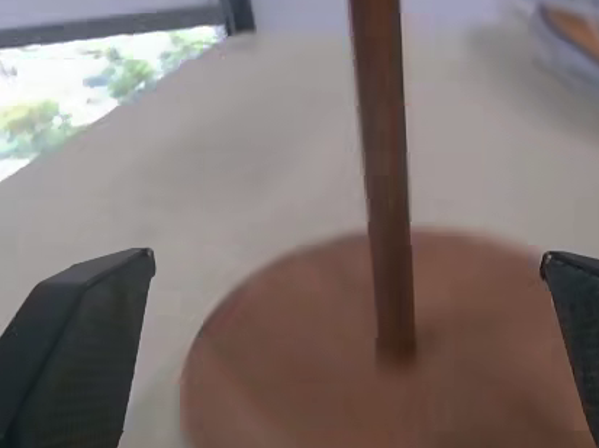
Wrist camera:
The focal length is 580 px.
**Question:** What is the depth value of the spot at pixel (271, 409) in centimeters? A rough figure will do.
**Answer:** 17 cm.

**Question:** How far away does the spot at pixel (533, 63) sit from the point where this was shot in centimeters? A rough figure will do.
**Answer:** 46 cm.

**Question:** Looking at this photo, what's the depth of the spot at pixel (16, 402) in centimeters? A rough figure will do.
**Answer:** 6 cm.

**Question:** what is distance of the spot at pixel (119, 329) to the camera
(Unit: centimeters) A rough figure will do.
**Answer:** 8 cm.

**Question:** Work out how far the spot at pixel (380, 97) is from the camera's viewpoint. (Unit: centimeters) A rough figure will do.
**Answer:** 12 cm.

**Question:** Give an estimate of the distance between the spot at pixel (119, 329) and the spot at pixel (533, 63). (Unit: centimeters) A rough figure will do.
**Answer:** 45 cm.

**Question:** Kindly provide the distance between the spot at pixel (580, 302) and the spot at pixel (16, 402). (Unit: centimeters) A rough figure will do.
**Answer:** 8 cm.

